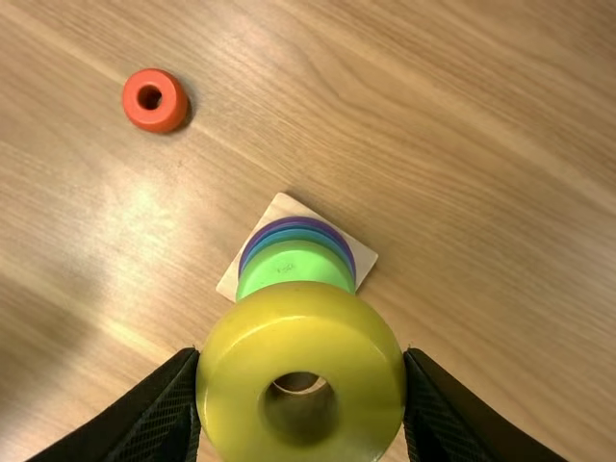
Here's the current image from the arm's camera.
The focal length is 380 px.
- Depth reading at the point at (277, 108) in cm? Reply in plain English.
- The camera is 27.4 centimetres from the point at (277, 108).
- How far is the point at (345, 133) located from the point at (279, 414) in cm? Reply in plain English.
- Estimated: 22.4 centimetres.
- How far off is the point at (277, 108) from the point at (328, 19) in cm? Reply in plain English.
- approx 7.4 centimetres
- Would you say the point at (279, 414) or the point at (490, 333) is farther from the camera? Reply in plain English.
- Looks like the point at (490, 333).
- Estimate the distance from the camera to the point at (167, 140). Use cm. Reply in plain English.
- The depth is 27.3 centimetres.
